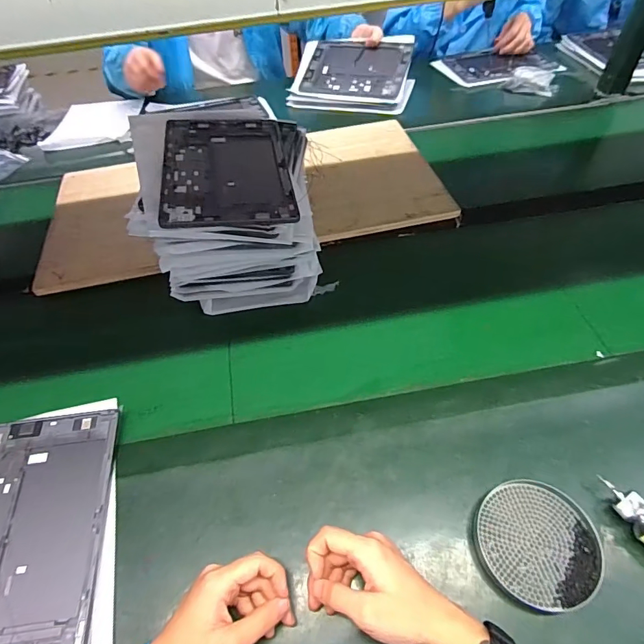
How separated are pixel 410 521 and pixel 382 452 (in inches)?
3.02

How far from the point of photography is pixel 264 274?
1.993 feet

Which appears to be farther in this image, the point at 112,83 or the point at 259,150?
the point at 112,83

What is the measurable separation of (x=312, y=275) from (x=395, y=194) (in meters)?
0.25

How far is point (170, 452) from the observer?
492 millimetres

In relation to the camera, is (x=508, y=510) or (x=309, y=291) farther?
(x=309, y=291)

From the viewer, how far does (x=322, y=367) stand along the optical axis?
59.4cm

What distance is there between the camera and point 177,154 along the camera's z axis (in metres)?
0.58

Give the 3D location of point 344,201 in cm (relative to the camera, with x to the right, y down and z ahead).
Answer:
(3.7, -21.2, 74.2)

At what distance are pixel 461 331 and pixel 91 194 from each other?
74.2 centimetres

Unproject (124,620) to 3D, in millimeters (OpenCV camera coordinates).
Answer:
(-189, 284, 390)

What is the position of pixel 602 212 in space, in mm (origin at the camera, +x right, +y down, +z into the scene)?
(502, -196, 769)

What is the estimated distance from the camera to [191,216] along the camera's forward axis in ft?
1.64

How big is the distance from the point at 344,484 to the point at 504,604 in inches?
7.23

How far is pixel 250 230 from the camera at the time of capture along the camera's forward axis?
508 mm

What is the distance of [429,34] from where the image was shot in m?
1.15

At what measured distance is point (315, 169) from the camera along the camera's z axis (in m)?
0.73

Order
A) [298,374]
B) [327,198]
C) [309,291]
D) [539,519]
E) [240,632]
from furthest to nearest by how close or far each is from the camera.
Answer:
[327,198] → [309,291] → [298,374] → [539,519] → [240,632]

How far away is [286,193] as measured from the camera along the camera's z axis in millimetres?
546

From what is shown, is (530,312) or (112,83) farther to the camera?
(112,83)

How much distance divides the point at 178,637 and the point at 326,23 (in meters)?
1.37

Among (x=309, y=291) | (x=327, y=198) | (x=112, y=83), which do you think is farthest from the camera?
(x=112, y=83)

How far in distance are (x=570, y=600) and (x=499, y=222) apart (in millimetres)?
577
